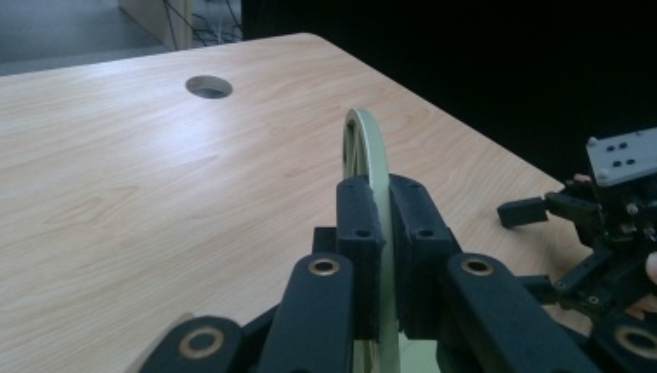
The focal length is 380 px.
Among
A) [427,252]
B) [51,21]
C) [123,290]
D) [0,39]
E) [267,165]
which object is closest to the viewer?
[427,252]

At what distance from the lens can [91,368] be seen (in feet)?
0.638

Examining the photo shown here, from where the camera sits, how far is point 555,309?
0.297 meters

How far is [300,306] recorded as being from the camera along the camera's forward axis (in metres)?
0.061

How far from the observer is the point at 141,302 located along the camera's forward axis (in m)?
0.225

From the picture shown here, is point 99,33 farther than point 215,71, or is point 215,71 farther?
point 99,33

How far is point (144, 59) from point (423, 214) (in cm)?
43.7

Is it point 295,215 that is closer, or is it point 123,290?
point 123,290

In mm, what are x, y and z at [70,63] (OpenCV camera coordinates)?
(-929, -443, 1367)

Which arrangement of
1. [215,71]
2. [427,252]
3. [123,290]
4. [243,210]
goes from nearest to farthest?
[427,252], [123,290], [243,210], [215,71]

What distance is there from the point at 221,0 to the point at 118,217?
2.012m

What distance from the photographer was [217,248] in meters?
0.265

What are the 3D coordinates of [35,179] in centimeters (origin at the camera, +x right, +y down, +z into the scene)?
(-20.9, -0.5, 27.2)

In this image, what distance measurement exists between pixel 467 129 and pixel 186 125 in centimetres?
34.3

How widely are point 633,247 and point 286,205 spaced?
25.2cm

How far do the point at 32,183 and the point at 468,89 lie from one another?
895mm

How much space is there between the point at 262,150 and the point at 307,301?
30.7 centimetres

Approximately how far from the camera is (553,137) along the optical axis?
32.49 inches

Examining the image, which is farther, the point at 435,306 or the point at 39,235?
the point at 39,235

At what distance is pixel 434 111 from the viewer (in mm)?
506

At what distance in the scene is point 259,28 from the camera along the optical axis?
56.48 inches

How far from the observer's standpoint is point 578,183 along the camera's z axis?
1.064 ft

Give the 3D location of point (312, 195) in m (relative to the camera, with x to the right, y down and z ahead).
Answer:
(-0.013, 0.008, 0.328)
